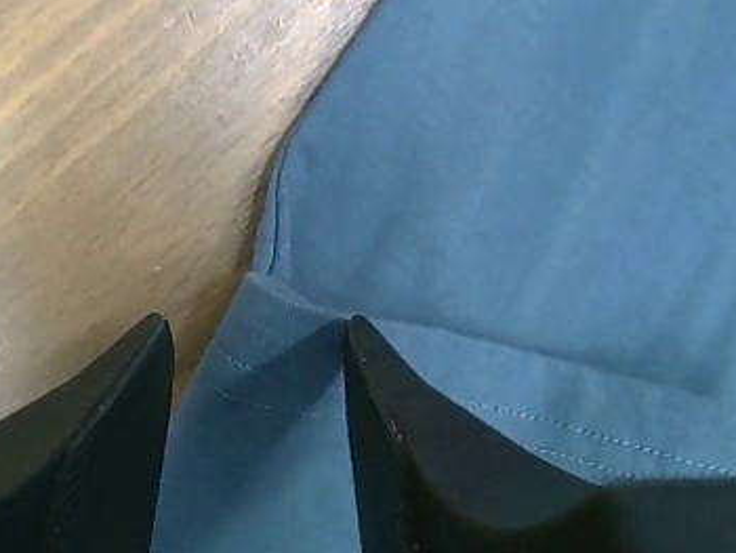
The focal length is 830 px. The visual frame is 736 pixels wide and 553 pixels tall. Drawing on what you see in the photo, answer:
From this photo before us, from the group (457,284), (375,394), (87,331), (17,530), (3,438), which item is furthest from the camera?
(457,284)

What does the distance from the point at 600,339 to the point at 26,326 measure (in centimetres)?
13.1

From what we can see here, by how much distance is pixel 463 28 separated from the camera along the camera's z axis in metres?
0.18

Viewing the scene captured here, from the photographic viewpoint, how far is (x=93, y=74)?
6.21 inches

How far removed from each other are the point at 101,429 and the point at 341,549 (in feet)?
0.35

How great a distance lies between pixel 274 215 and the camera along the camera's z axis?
17.2cm

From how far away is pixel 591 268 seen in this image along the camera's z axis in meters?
0.20

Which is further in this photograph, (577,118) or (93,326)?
(577,118)

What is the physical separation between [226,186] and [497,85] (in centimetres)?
6.6

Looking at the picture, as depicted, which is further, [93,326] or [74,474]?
[93,326]

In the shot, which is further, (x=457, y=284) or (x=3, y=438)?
(x=457, y=284)

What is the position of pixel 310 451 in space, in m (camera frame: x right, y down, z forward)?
(-0.013, 0.038, 0.180)

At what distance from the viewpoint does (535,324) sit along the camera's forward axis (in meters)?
0.20

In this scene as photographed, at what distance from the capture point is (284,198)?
0.569 feet

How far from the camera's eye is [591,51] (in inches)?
7.62

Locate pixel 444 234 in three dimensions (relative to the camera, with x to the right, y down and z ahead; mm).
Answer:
(17, -10, 187)

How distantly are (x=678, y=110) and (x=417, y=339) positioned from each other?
8.5 cm

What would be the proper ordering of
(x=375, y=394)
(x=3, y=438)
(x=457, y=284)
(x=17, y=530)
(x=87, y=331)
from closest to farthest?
(x=17, y=530)
(x=3, y=438)
(x=375, y=394)
(x=87, y=331)
(x=457, y=284)

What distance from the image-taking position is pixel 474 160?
187mm

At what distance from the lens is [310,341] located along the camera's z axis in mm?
174

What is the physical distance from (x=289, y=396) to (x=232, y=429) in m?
0.01

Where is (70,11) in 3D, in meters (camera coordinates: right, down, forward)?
(-0.059, -0.052, 0.155)

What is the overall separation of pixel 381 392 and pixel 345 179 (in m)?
0.08
